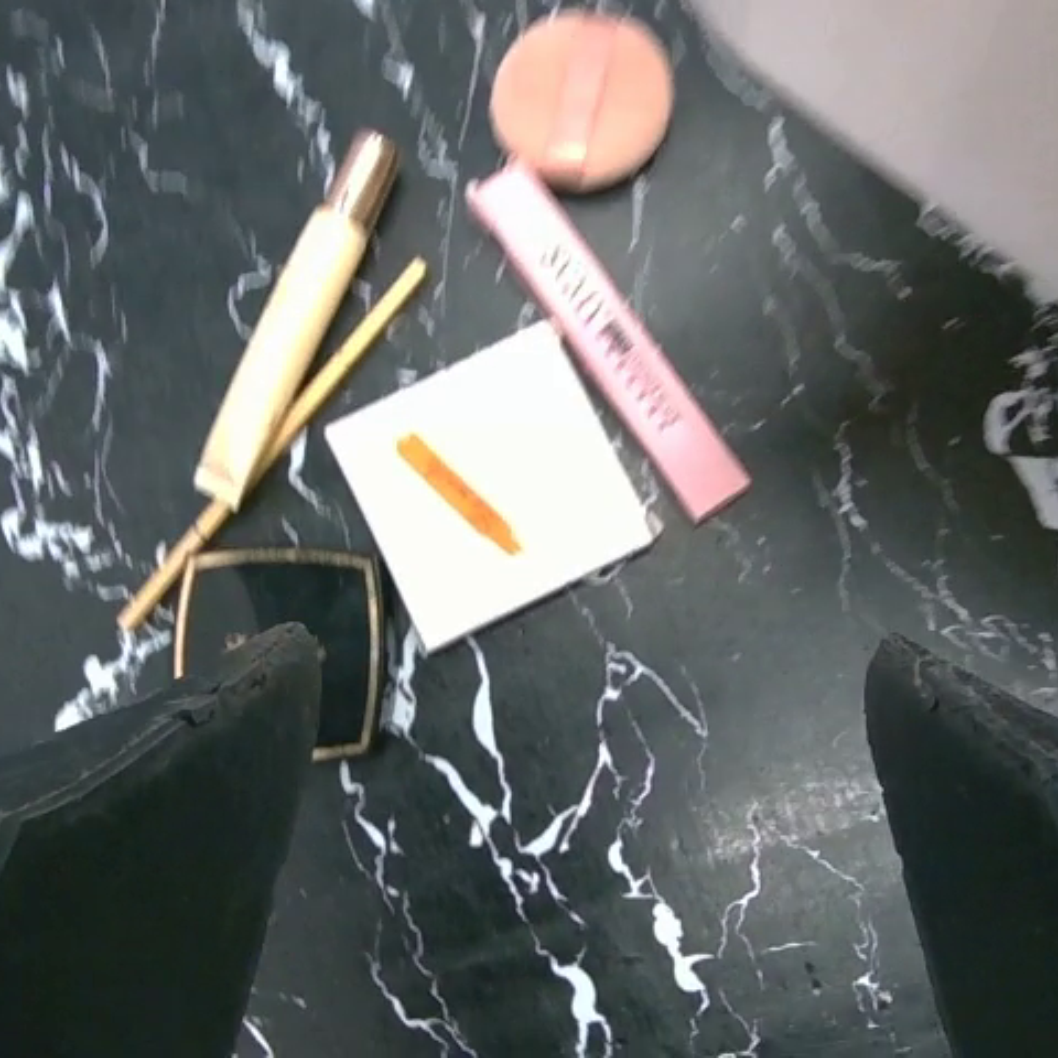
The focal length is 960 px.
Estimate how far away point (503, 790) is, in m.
0.30
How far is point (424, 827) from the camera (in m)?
0.30
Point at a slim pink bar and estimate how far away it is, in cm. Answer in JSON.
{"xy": [554, 258], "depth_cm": 30.2}
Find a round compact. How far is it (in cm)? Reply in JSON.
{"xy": [585, 71], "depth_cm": 30.8}
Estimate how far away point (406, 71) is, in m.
0.32
